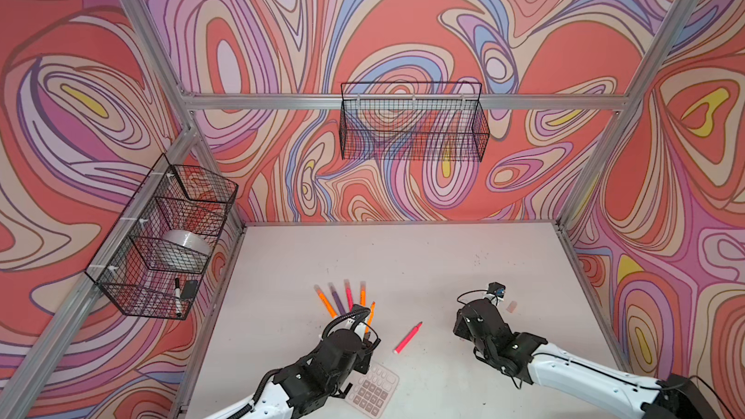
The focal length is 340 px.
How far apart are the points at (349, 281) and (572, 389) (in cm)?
68.9
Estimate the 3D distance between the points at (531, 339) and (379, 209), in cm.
75.8
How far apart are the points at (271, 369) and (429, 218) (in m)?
0.851
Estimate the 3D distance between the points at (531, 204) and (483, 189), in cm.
20.7
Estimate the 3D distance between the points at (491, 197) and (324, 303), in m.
0.689
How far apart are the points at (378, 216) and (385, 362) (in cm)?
56.7
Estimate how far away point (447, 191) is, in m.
1.198
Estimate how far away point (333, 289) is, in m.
1.049
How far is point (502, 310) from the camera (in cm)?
101.0
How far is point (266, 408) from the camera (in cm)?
52.2
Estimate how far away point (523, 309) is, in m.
1.014
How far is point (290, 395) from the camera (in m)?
0.552
